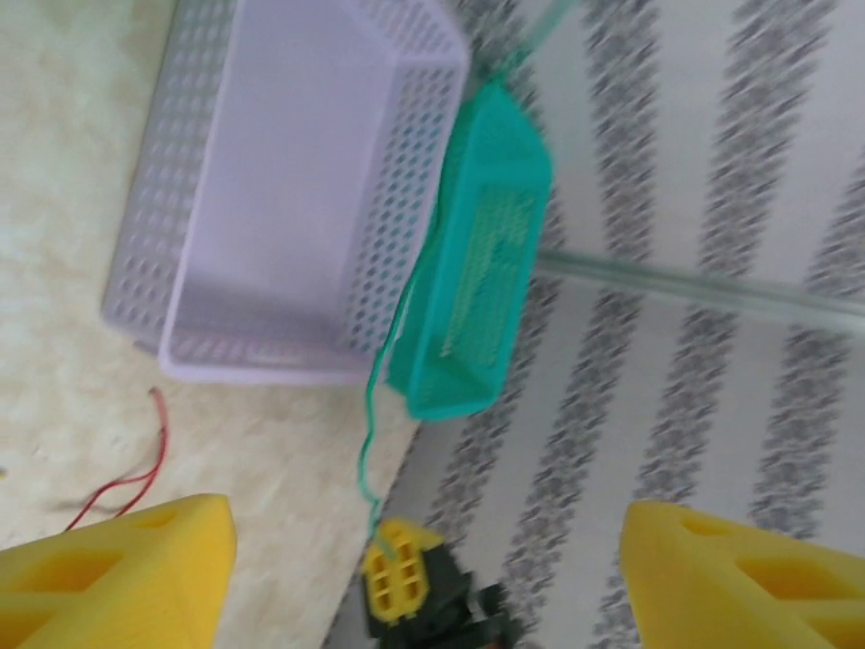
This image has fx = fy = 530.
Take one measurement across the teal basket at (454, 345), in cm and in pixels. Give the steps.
Real size ~ 35.7 cm
Edge pixels: (434, 420), (519, 107)
Apparent size = sqrt((519 - 434)**2 + (420 - 107)**2) = 324 px
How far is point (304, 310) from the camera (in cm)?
51.6
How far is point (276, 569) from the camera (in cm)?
57.7
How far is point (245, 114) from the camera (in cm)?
40.7
